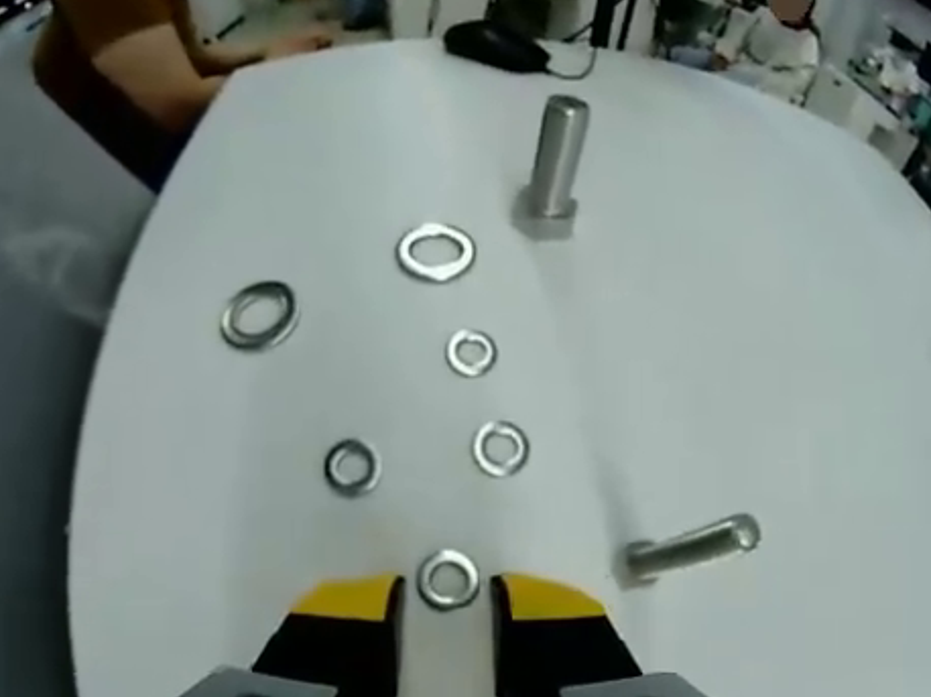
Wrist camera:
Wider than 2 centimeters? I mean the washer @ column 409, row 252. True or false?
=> True
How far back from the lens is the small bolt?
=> 8.5 centimeters
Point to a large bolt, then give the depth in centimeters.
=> column 551, row 157, 15.9 centimeters
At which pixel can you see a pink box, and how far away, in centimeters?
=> Not visible
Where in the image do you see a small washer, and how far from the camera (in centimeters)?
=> column 452, row 578, 12.3 centimeters
